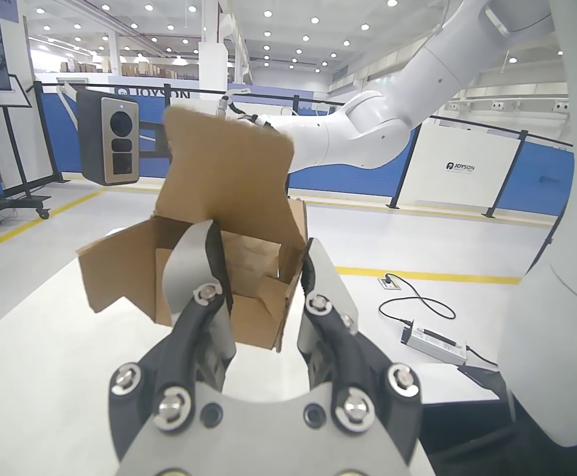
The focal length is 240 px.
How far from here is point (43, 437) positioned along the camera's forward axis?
0.646 ft

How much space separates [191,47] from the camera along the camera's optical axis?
4.715 metres

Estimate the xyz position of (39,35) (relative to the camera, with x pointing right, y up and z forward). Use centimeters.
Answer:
(-382.5, 317.2, 306.6)

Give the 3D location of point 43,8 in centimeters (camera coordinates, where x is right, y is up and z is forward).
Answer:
(-363.3, 348.0, 291.6)

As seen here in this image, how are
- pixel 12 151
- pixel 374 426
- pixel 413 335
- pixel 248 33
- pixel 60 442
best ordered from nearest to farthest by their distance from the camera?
pixel 374 426 → pixel 60 442 → pixel 413 335 → pixel 12 151 → pixel 248 33

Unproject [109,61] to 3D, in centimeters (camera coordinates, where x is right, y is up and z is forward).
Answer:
(-326.1, 326.4, 402.4)

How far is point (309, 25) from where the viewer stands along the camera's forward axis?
5.275m

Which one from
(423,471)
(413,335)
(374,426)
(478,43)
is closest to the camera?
(374,426)

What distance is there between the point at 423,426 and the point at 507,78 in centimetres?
633.3

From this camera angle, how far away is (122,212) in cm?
216.8

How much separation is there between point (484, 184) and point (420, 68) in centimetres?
386.5

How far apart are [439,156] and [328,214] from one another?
5.443ft

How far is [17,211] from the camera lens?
1907 mm

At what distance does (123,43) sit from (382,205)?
18.469 ft

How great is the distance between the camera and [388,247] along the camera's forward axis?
2.228m

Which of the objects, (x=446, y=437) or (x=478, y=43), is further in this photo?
(x=446, y=437)

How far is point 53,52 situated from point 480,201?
6812mm

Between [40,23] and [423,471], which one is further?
[40,23]

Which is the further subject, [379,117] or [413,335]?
[413,335]

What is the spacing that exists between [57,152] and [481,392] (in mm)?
4215

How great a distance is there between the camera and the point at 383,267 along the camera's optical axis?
6.208 ft

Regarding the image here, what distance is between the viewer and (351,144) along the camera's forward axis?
0.371 m

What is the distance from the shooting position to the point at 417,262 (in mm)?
2030
